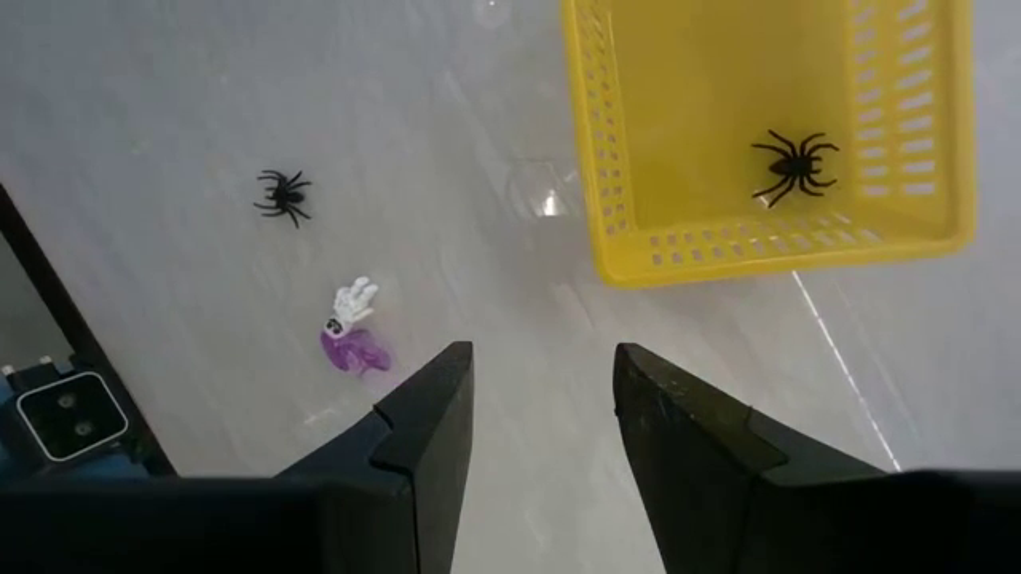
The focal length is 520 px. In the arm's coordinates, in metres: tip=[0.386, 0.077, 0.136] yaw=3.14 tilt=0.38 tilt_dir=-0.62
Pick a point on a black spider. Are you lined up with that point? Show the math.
Black spider: at (793, 165)
Going straight down, the gripper lands at: (624, 285)
Error right in the image ≈ 0.066 m
Error up in the image ≈ 0.052 m
Image right, in the arm's axes = (cos(yaw), sin(yaw)) = (cos(3.14), sin(3.14)) = (-1.000, 0.002)
Image up, in the arm's axes = (-sin(yaw), cos(yaw)) = (-0.002, -1.000)
Move = error right × image right + error up × image up = 0.066 × (-1.000, 0.002) + 0.052 × (-0.002, -1.000) = (-0.066, -0.052) m
Target = tip + move = (0.386, 0.077) + (-0.066, -0.052) = (0.320, 0.025) m
Distance to move = √((-0.066)² + (-0.052)²) = 0.084 m
Lined up (within 0.02 m)? 0.084 ≥ 0.02, so no
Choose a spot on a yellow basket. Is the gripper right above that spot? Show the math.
Yellow basket: at (766, 129)
Going straight down, the gripper lands at: (624, 285)
Error right in the image ≈ 0.055 m
Error up in the image ≈ 0.066 m
Image right, in the arm's axes = (cos(yaw), sin(yaw)) = (cos(3.14), sin(3.14)) = (-1.000, 0.002)
Image up, in the arm's axes = (-sin(yaw), cos(yaw)) = (-0.002, -1.000)
Move = error right × image right + error up × image up = 0.055 × (-1.000, 0.002) + 0.066 × (-0.002, -1.000) = (-0.055, -0.066) m
Target = tip + move = (0.386, 0.077) + (-0.055, -0.066) = (0.331, 0.011) m
Distance to move = √((-0.055)² + (-0.066)²) = 0.086 m
Lined up (within 0.02 m)? 0.086 ≥ 0.02, so no
